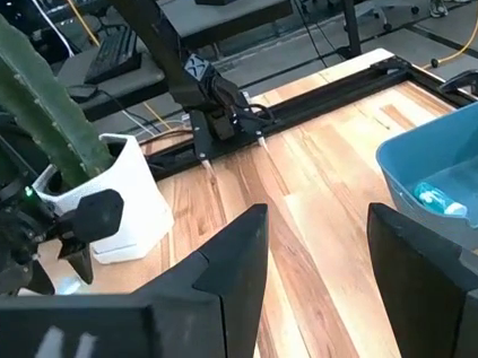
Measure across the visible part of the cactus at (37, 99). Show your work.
Real span: about 6.1 cm
Endpoints: (16, 118), (58, 82)
Span in pixels = sqrt((58 - 16)^2 + (118 - 82)^2) = 55 px
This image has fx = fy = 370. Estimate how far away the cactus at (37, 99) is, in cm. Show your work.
Depth = focal length * real span / span in pixels = 370 * 6.1 / 55 = 41.0 cm
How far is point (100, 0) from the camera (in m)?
3.121
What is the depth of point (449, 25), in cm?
300.6
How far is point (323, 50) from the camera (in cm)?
318.7
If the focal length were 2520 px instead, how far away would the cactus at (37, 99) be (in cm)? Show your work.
Depth = focal length * real span / span in pixels = 2520 * 6.1 / 55 = 279.5 cm
